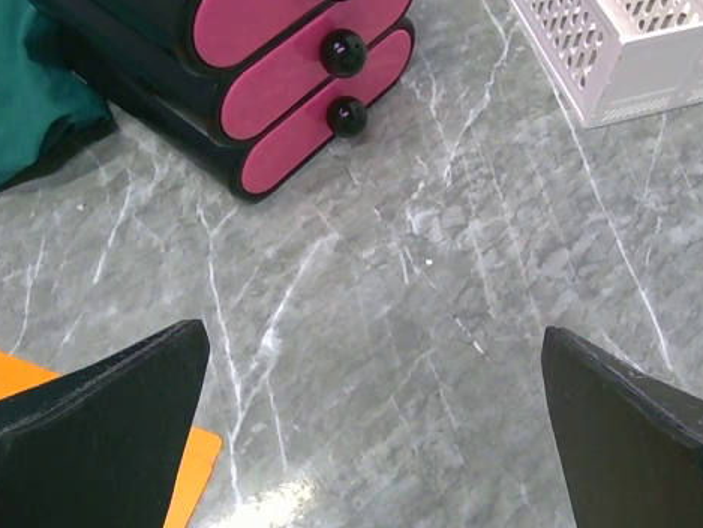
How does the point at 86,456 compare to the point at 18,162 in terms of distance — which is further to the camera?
the point at 18,162

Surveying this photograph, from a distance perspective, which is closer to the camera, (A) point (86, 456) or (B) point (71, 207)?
(A) point (86, 456)

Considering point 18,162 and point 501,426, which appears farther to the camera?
point 18,162

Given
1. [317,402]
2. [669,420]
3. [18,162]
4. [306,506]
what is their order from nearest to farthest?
1. [669,420]
2. [306,506]
3. [317,402]
4. [18,162]

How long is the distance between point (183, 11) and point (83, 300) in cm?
21.3

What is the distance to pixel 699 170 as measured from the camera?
43.8 cm

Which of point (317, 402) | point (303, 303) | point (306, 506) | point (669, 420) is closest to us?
point (669, 420)

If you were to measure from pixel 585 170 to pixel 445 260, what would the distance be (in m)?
0.14

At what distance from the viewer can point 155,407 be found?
12.2 cm

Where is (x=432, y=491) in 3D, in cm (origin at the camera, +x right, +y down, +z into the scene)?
(4.8, 13.3, 34.0)

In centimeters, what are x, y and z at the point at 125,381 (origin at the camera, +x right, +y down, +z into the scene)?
(-4.1, 2.1, 11.0)

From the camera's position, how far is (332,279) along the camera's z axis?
1.336 feet

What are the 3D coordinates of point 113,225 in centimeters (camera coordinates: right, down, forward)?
(-17.1, -2.7, 43.5)

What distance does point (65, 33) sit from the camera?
0.42m

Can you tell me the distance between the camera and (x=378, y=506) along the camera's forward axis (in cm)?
33.7

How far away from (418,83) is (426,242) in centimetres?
15.4

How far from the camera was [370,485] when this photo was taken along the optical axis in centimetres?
34.3

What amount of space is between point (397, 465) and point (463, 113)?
280 mm

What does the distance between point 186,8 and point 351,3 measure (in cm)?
12.0

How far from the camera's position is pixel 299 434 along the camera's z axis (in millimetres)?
359

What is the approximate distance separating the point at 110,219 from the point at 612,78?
378mm

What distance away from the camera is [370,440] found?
35.5 centimetres

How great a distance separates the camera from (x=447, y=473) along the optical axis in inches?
13.53
